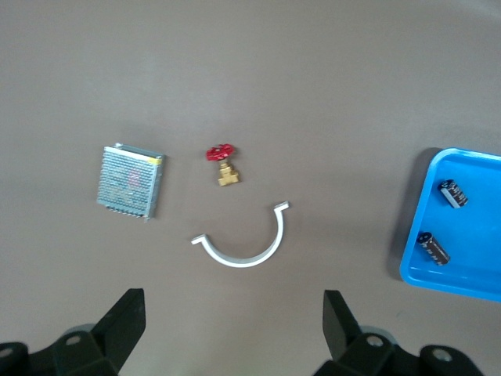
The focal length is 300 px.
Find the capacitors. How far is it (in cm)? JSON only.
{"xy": [434, 247], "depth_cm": 55.6}
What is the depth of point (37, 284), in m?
0.653
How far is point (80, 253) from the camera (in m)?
0.633
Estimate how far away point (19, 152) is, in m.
0.600
